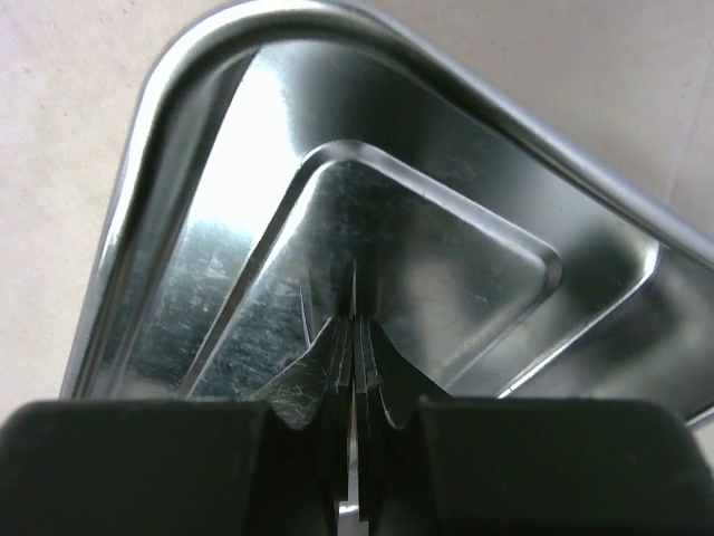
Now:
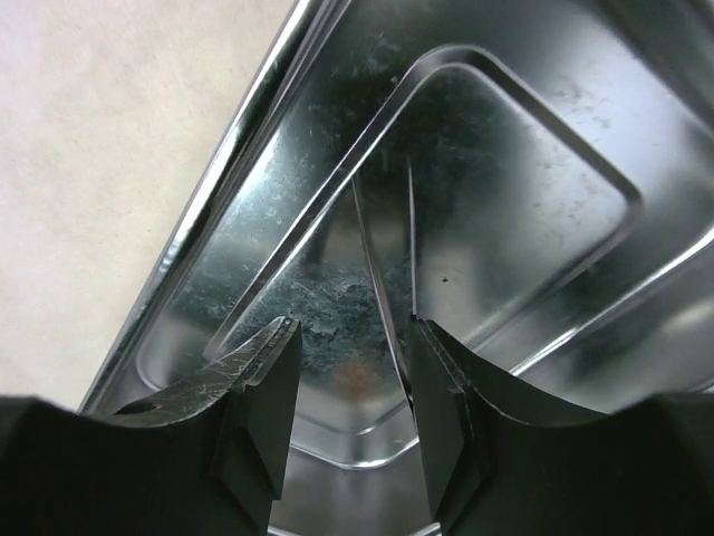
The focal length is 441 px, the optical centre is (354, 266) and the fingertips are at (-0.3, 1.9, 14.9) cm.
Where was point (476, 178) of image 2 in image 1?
[387, 255]
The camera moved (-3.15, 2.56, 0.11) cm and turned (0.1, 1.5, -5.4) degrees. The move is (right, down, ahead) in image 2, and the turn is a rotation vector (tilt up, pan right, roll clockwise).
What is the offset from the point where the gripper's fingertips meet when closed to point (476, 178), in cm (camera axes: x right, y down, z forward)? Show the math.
Match in image 1: (387, 255)
Lens distortion: small
Without the rotation = (387, 255) rotated by (-0.1, -1.5, 5.4) degrees = (376, 258)
Parallax in x = 376 − 476 = -100 px
Pixels from centre = 376 − 354 = 22 px
Depth = (focal length × move right − pixels from centre × move ahead) / parallax = (441 × (-3.15) − 22 × 0.11) / (-100) = (-1389.15 − 2.42) / (-100) = -1391.57 / (-100) = 13.9 cm
Right of the camera = (x − centre x) × depth / focal length = (476 − 354) × 13.9 / 441 = 3.8 cm
Down from the camera = (y − centre y) × depth / focal length = (178 − 266) × 13.9 / 441 = -2.8 cm
Offset = (right, down, depth) − fingertips = (3.8, -2.8, 13.9) − (-0.3, 1.9, 14.9) = (4.1, -4.7, -1.0) cm
Between the fingers? no
